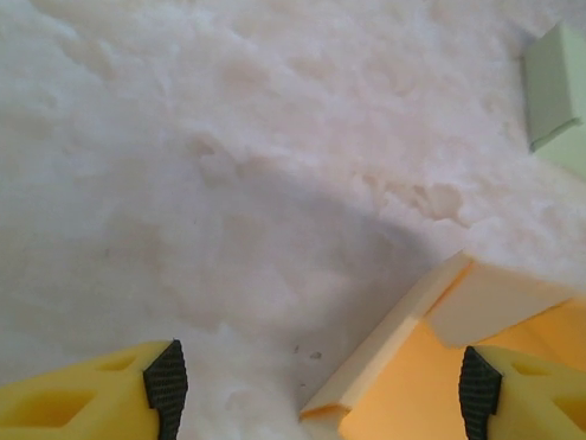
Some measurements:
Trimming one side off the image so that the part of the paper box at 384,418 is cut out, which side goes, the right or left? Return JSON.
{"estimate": "right"}
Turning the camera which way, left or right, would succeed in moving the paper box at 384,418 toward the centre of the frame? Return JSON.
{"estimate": "right"}
